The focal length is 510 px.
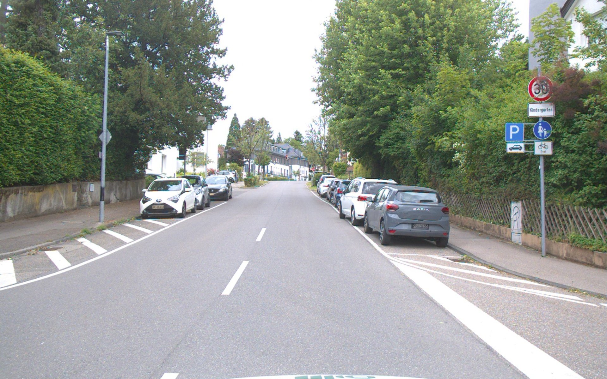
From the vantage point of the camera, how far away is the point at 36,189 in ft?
56.5

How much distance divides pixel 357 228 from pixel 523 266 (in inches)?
286

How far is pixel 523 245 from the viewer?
43.0 ft

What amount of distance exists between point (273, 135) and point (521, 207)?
191ft

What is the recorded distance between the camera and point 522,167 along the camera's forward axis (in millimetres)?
13394

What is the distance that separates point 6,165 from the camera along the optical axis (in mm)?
14722

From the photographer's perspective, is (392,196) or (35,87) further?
(35,87)

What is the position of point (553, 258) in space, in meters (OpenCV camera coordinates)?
(5.44, 1.52, 11.36)

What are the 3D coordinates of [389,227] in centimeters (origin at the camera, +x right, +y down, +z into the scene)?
(206, 101, 1309)

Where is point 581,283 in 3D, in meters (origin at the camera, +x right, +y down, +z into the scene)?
(4.67, 1.58, 8.74)

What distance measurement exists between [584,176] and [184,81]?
18.7m

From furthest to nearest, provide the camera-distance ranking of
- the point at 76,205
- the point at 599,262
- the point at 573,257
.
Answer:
the point at 76,205, the point at 573,257, the point at 599,262

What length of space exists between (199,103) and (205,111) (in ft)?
10.1

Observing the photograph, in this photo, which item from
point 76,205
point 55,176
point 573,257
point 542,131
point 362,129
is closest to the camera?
point 573,257

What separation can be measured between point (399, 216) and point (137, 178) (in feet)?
64.7

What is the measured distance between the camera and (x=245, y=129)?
55260 mm

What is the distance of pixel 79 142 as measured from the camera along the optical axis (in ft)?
63.6

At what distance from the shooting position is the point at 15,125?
48.6ft

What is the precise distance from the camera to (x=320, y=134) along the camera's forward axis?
5515 centimetres

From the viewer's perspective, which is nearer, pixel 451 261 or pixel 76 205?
pixel 451 261

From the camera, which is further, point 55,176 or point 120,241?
point 55,176

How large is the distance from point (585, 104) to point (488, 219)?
5252 millimetres

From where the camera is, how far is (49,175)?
17.5 m
